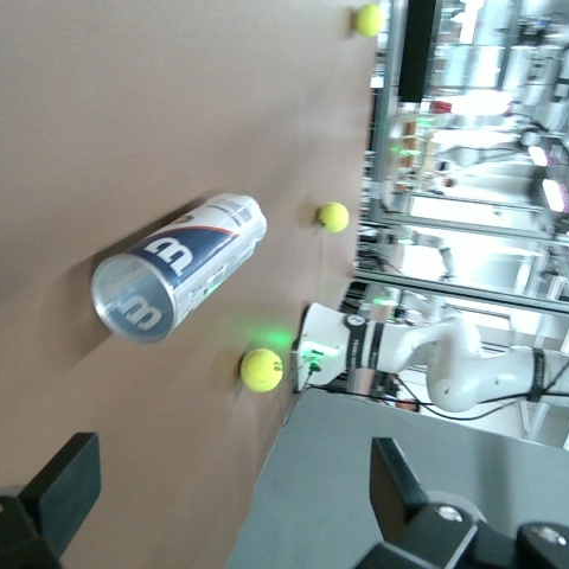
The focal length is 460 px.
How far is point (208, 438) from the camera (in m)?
0.640
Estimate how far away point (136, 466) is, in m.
0.473
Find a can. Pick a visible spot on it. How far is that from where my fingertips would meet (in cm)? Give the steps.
Where the fingertips would meet: pixel (235, 463), depth ≈ 16.4 cm
Can: pixel (151, 285), depth ≈ 36.0 cm
Forward = object depth - fingertip depth = 36.0 - 16.4 = 19.6 cm
Right of the fingertips ≈ -7.8 cm
Down from the fingertips ≈ -6.6 cm
Total distance = sqrt(forward^2 + right^2 + down^2) = sqrt(19.6^2 + (-7.8)^2 + (-6.6)^2) = 22.1 cm
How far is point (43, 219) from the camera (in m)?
0.305
